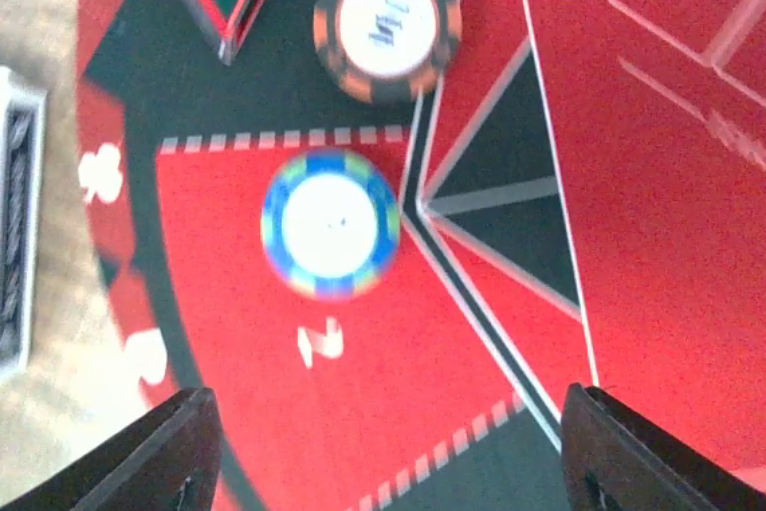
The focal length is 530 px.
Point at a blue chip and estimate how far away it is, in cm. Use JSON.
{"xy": [332, 223], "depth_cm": 14.9}
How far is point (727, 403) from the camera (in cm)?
15.7
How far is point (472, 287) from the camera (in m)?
0.158
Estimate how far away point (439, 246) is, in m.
0.158
